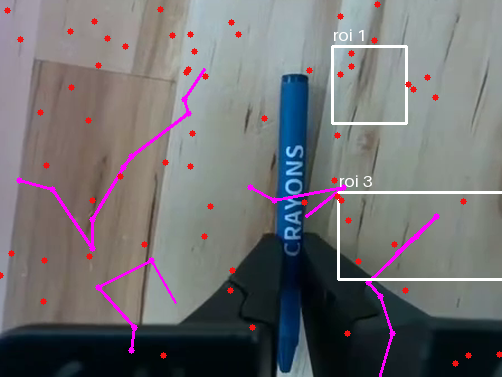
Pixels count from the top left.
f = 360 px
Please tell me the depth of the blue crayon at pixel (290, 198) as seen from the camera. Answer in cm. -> Approximately 9 cm
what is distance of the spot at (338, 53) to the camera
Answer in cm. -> Approximately 9 cm
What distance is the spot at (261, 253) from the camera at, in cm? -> Approximately 9 cm
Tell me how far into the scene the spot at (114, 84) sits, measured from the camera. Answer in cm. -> Approximately 10 cm
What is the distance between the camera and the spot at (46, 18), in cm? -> Approximately 10 cm
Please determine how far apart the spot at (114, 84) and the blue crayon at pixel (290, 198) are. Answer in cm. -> Approximately 6 cm
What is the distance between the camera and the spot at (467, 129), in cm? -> Approximately 9 cm
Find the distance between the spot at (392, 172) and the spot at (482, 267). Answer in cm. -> Approximately 4 cm
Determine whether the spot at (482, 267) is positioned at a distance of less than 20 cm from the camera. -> Yes
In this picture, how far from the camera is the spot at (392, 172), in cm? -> Approximately 10 cm
